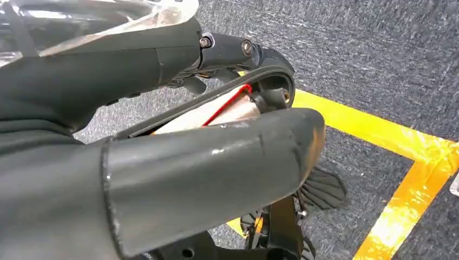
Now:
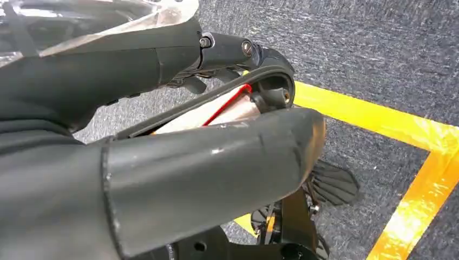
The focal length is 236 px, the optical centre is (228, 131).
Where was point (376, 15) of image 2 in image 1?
[369, 27]
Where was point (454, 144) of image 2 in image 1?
[437, 155]
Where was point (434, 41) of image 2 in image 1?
[422, 54]
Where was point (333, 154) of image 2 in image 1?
[323, 159]
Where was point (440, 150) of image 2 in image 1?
[423, 159]
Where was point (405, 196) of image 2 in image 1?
[389, 202]
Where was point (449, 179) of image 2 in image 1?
[431, 187]
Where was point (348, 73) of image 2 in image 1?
[340, 81]
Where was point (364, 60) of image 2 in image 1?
[355, 69]
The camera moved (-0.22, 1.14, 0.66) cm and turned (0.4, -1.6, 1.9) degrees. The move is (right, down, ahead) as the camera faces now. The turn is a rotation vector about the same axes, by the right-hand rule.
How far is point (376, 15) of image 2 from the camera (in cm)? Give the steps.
Same point in image 1: (369, 27)
Lens distortion: small
Corrected for the turn = (369, 27) rotated by (-0.4, 1.6, -1.9) degrees = (374, 22)
Parallax in y = 22 - 15 = 7 px, too small to triangulate
Depth by eye ~ 52.0 cm
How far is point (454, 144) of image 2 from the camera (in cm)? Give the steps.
Same point in image 1: (437, 155)
Lens distortion: small
Corrected for the turn = (437, 155) rotated by (-0.4, 1.6, -1.9) degrees = (450, 150)
Parallax in y = 150 - 144 = 6 px, too small to triangulate
Depth by eye ~ 46.1 cm
